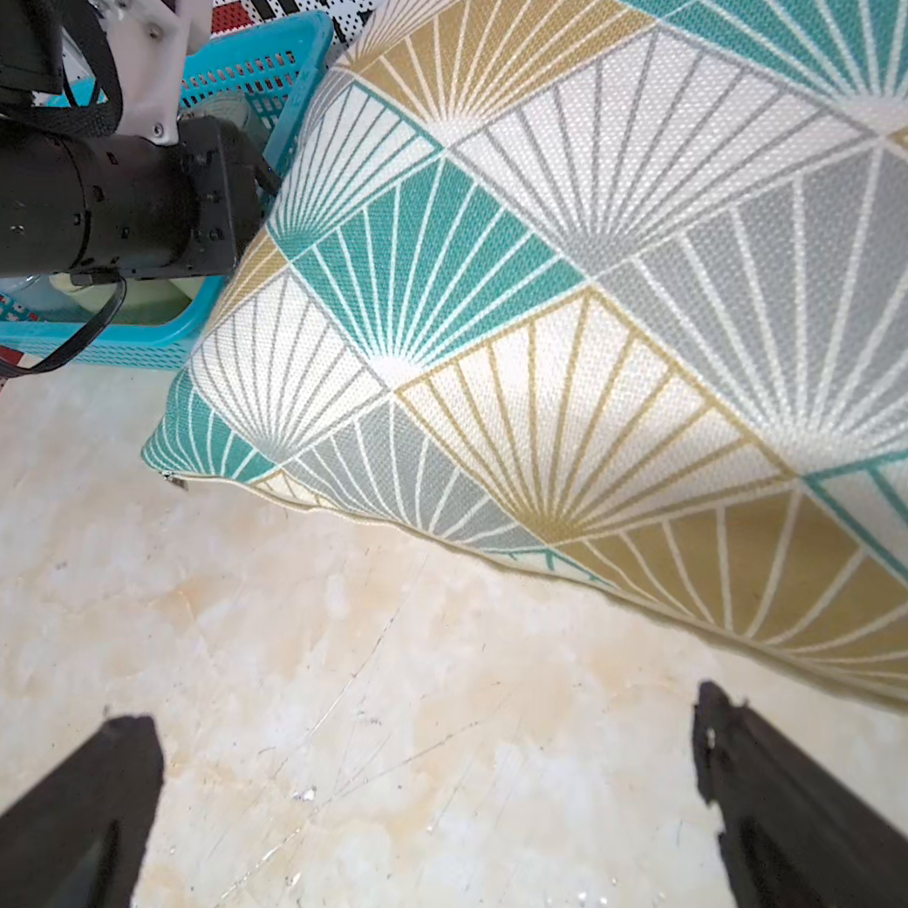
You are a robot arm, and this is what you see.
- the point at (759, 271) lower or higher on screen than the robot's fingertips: higher
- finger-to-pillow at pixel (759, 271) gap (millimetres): 138
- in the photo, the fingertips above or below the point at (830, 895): above
